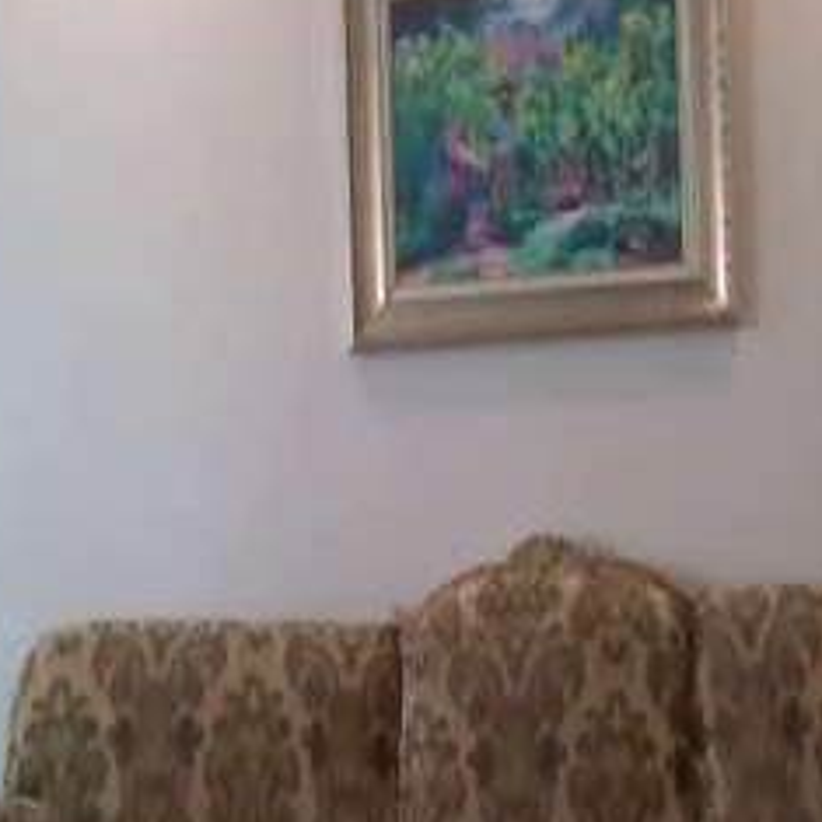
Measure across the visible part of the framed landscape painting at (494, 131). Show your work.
True size ≈ 77.9 cm
Endpoints: (349, 143), (729, 113)
Apparent size = √((729 − 349)² + (143 − 113)²) = 381 px
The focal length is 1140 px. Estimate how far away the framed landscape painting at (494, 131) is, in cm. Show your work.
Depth = focal length × true size ÷ apparent size = 1140 × 77.9 ÷ 381 = 233.1 cm
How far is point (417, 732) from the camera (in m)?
2.037
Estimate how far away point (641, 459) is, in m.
2.296
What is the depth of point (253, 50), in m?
2.389
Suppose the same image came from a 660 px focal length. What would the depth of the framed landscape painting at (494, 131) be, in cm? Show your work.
Depth = focal length × true size ÷ apparent size = 660 × 77.9 ÷ 381 = 134.9 cm
